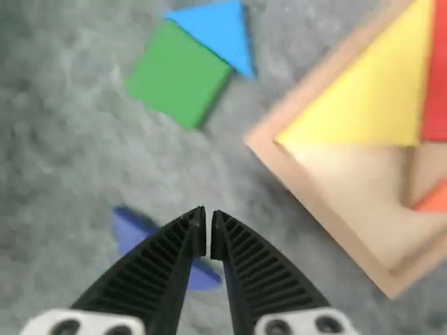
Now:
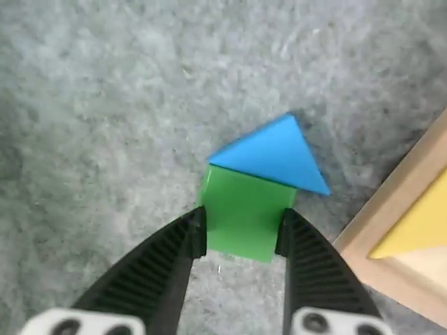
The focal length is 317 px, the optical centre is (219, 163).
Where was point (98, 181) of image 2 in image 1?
[57, 15]
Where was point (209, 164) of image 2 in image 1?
[163, 19]
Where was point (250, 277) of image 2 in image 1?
[171, 147]
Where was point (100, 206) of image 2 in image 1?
[51, 40]
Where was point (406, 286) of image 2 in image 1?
[297, 176]
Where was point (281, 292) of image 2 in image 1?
[195, 168]
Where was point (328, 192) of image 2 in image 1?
[254, 73]
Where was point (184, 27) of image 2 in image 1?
out of view
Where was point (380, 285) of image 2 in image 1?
[277, 169]
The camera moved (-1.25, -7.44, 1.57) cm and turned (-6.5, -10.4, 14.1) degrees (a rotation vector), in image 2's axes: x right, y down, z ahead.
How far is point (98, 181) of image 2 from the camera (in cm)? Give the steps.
In image 1: (57, 15)
Lens distortion: small
With the camera's turn undone = (57, 15) rotated by (6.5, 10.4, -14.1) degrees = (84, 20)
Disparity in y = 20 - 181 = -161 px
Pixels from centre = 20 - 163 = -143 px
Depth = (focal length * move down - pixels from centre * move ahead) / disparity = (317 * (-7.44) - (-143) * 1.57) / (-161) = (-2358.48 - (-224.51)) / (-161) = -2133.97 / (-161) = 13.3 cm
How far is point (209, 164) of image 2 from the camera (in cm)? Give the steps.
In image 1: (163, 19)
Lens distortion: small
With the camera's turn undone = (163, 19) rotated by (6.5, 10.4, -14.1) degrees = (180, -10)
Disparity in y = -10 - 164 = -174 px
Pixels from centre = -10 - 163 = -173 px
Depth = (focal length * move down - pixels from centre * move ahead) / disparity = (317 * (-7.44) - (-173) * 1.57) / (-174) = (-2358.48 - (-271.61)) / (-174) = -2086.87 / (-174) = 12.0 cm
